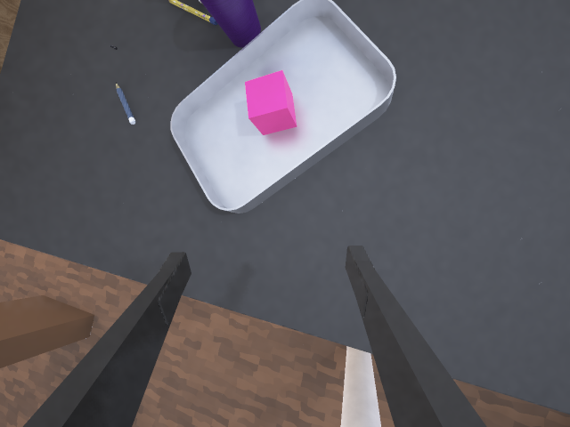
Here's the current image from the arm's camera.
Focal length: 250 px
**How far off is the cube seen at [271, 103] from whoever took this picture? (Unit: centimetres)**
Around 30.9 centimetres

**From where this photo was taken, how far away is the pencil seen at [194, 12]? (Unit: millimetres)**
Around 422 millimetres

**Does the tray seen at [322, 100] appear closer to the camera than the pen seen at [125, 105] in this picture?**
Yep

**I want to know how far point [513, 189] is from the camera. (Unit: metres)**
Around 0.276 metres

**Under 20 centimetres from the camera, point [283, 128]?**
Nope

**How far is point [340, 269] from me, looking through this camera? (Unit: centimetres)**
Around 31.6 centimetres

